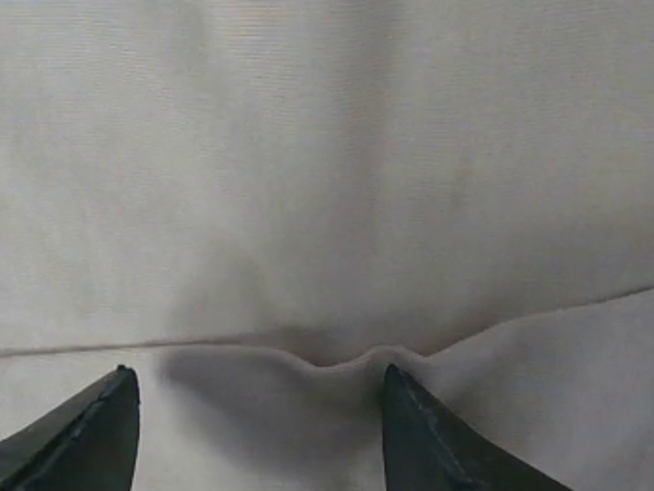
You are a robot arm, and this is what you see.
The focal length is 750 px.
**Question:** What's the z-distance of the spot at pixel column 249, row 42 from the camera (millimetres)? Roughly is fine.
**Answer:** 140 millimetres

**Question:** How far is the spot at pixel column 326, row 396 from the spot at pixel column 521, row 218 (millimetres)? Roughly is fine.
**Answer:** 52 millimetres

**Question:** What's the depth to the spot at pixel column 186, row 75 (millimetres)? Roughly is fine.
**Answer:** 144 millimetres

